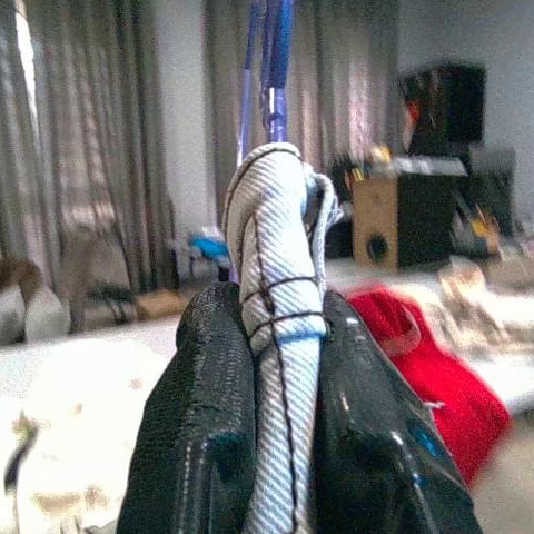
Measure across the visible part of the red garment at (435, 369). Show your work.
Physical size ≈ 24.9 cm
Edge pixels: (382, 287), (489, 450)
Apparent size = √((489 − 382)² + (450 − 287)²) = 195 px
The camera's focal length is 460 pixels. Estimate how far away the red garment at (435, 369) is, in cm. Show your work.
Distance = focal length × physical size ÷ apparent size = 460 × 24.9 ÷ 195 = 58.7 cm
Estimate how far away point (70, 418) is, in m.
0.487
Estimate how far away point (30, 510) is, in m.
0.410
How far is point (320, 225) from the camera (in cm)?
8.2
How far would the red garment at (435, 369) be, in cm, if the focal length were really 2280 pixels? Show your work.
Distance = focal length × physical size ÷ apparent size = 2280 × 24.9 ÷ 195 = 291.1 cm
